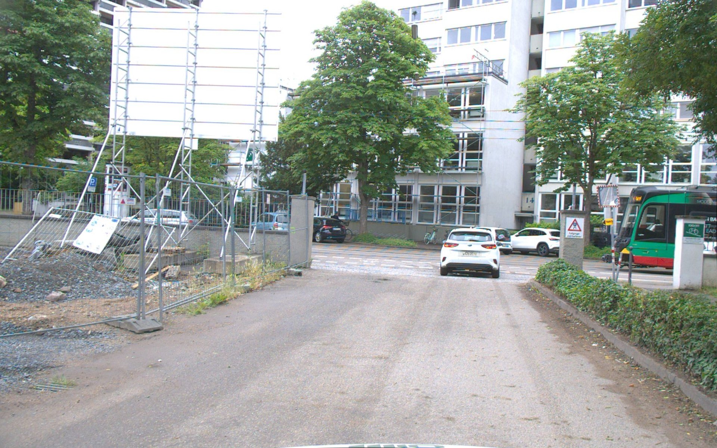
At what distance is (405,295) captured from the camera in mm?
12106

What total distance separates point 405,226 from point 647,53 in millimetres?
38082

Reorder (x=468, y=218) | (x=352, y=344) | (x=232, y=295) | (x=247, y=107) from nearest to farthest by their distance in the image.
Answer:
(x=352, y=344) < (x=232, y=295) < (x=247, y=107) < (x=468, y=218)

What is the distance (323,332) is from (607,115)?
96.9ft

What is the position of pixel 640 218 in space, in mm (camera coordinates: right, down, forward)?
(11201, -77, 24433)

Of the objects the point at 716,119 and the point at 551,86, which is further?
the point at 551,86

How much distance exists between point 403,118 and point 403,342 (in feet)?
111

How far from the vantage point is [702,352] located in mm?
5673

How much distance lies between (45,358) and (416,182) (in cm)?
4100

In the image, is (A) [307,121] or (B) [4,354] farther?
(A) [307,121]

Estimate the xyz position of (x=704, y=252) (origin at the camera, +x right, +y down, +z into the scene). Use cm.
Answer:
(891, 80, 1581)

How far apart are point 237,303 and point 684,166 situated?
42924mm

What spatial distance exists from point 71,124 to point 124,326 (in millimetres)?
17775

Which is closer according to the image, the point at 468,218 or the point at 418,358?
the point at 418,358

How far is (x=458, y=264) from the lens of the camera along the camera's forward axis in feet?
59.4

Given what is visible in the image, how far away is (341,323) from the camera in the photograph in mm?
8778

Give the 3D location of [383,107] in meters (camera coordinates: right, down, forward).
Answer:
(1.23, -6.84, 38.39)

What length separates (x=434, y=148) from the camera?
35.9 metres

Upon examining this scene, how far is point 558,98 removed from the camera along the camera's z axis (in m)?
33.5

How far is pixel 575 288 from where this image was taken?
1171 centimetres

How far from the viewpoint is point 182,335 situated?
766 centimetres

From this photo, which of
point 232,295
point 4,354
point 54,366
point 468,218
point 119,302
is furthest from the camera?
point 468,218

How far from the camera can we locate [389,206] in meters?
46.6
